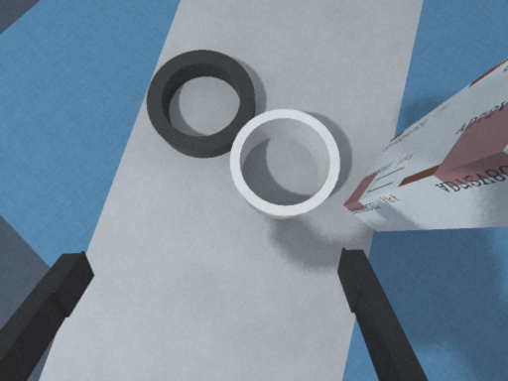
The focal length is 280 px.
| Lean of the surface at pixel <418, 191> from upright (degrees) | 0 deg |
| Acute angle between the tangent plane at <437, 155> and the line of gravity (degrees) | 0 deg |
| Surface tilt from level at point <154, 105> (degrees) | 0 deg |
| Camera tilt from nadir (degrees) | 9 deg |
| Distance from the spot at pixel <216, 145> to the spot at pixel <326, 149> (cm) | 10.0 cm |
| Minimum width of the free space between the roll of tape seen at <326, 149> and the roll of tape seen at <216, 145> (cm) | 0.5 cm |
